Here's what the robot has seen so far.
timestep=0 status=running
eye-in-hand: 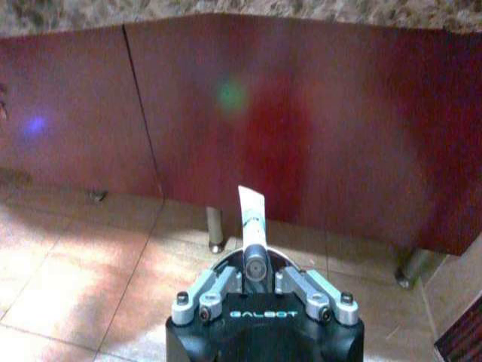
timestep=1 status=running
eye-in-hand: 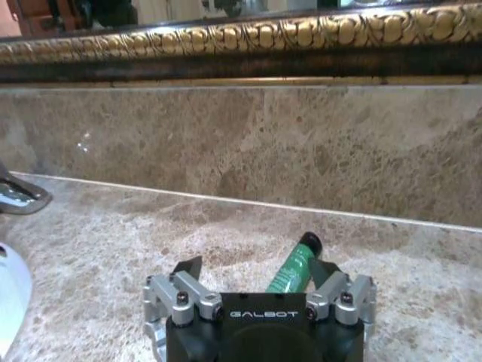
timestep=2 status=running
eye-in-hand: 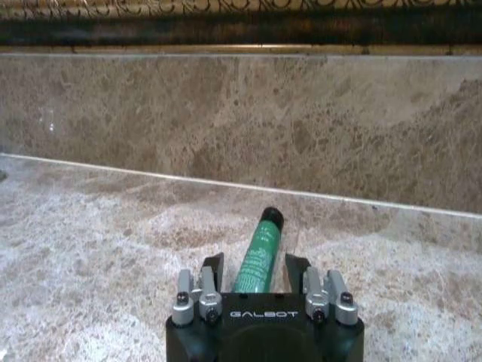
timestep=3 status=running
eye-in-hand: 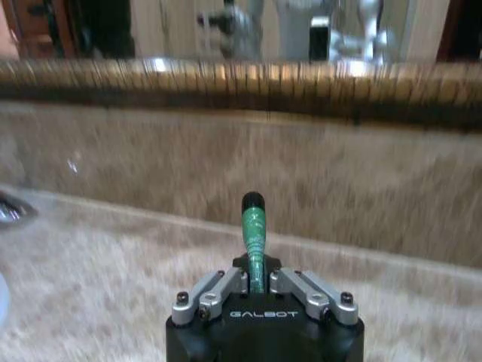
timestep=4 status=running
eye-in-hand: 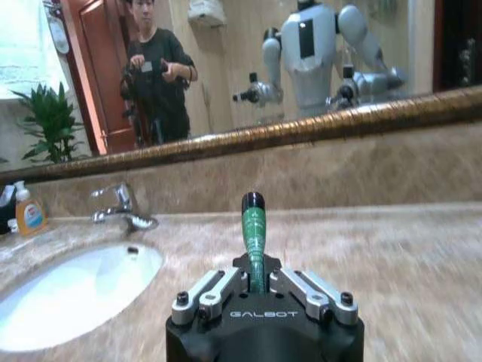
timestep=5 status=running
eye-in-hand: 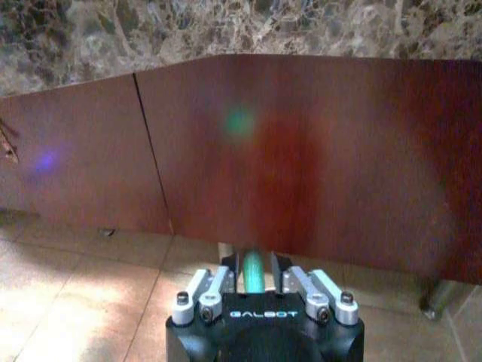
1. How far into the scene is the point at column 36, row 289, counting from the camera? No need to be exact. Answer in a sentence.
The z-distance from the camera to the point at column 36, row 289 is 81 centimetres.
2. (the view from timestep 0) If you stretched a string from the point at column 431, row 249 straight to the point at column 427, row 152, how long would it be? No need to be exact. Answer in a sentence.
The 3D distance between the point at column 431, row 249 and the point at column 427, row 152 comes to 22 centimetres.
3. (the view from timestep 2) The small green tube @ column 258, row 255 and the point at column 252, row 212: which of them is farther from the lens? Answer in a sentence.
In terms of distance to the camera, between the small green tube @ column 258, row 255 and the point at column 252, row 212 the larger belongs to the point at column 252, row 212.
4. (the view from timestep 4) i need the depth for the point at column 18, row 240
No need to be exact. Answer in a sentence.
The distance between the lens and the point at column 18, row 240 is 94 centimetres.
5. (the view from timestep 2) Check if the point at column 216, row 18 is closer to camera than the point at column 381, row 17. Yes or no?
no
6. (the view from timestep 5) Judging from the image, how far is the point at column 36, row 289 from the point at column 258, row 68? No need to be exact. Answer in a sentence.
Taking depth into account, the point at column 36, row 289 and the point at column 258, row 68 are 92 centimetres apart.
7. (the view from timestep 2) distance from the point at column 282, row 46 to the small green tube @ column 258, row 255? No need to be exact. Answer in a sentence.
The estimated distance from the small green tube @ column 258, row 255 to the point at column 282, row 46 is 16 centimetres.
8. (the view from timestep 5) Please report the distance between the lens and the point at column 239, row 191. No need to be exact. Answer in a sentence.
Measured from the camera, the point at column 239, row 191 is 53 centimetres away.
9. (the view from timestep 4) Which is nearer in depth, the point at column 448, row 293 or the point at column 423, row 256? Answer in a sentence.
Checking the point at column 448, row 293 against the point at column 423, row 256, the one with less depth is the point at column 448, row 293.
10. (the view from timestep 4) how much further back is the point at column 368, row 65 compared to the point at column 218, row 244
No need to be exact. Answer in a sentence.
The point at column 368, row 65 is more remote from the camera than the point at column 218, row 244 by 61 centimetres.
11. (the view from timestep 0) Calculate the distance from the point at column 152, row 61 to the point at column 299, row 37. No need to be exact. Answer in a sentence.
The point at column 152, row 61 and the point at column 299, row 37 sit about 28 centimetres from each other.
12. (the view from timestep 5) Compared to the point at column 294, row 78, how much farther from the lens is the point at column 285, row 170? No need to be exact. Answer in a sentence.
With the point at column 294, row 78 set to zero depth, the point at column 285, row 170 sits at 9 centimetres.
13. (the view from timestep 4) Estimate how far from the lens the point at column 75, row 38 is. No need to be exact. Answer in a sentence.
From the lens, the point at column 75, row 38 is about 229 centimetres away.
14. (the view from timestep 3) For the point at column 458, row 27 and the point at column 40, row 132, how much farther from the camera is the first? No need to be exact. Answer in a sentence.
Subtracting the depth of the point at column 40, row 132 from that of the point at column 458, row 27 gives 58 centimetres.
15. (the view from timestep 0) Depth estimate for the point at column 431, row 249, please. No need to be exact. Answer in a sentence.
Seen from the camera, the point at column 431, row 249 lies at a depth of 57 centimetres.
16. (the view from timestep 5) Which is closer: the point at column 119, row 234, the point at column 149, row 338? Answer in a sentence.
Of the point at column 119, row 234 and the point at column 149, row 338, the camera is closer to the point at column 149, row 338.
